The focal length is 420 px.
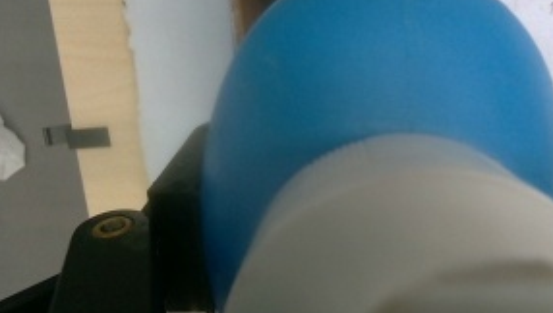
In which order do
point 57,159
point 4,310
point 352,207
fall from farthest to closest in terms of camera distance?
point 57,159, point 4,310, point 352,207

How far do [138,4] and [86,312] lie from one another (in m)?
0.39

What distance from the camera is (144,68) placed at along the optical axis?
1.371 feet

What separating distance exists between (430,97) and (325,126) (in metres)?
0.02

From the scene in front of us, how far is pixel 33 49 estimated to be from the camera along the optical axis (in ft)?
3.71

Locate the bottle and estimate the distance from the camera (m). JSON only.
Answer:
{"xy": [393, 95], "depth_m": 0.077}

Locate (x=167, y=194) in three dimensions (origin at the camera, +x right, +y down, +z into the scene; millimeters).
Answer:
(-24, 8, 95)

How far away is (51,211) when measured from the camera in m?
1.25

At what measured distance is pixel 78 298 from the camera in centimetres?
7.2

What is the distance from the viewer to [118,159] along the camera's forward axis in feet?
1.50

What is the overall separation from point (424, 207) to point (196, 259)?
5.8cm

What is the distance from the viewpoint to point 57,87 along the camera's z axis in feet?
3.75

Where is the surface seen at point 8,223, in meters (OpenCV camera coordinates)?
(-0.765, 0.189, 1.274)

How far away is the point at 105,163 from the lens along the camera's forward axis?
18.21 inches

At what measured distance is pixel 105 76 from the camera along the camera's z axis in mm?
432

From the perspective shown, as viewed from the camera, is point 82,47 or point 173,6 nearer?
point 173,6

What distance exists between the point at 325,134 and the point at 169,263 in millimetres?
48

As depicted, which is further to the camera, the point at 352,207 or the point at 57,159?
the point at 57,159
